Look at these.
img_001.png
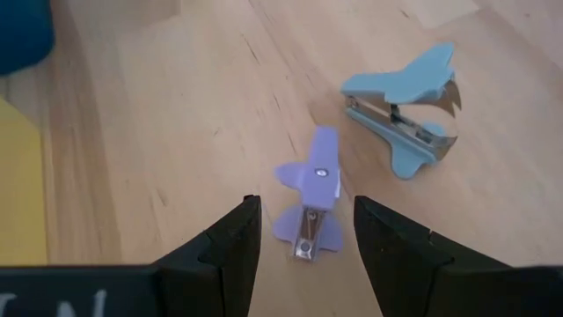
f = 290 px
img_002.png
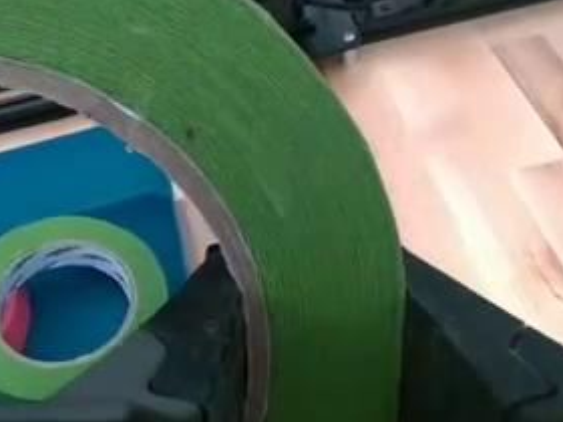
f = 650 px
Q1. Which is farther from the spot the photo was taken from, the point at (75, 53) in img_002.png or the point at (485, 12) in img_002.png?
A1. The point at (485, 12) in img_002.png

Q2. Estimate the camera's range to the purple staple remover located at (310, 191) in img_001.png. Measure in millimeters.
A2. 94 millimeters

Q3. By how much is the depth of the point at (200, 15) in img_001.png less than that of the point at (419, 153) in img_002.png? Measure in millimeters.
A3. 274 millimeters

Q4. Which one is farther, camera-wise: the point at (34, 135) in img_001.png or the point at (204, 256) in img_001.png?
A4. The point at (34, 135) in img_001.png

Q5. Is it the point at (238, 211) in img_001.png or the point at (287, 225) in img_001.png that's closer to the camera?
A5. The point at (238, 211) in img_001.png

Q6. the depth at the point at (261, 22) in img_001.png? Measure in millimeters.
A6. 185 millimeters

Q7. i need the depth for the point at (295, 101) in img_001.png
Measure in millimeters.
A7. 159 millimeters

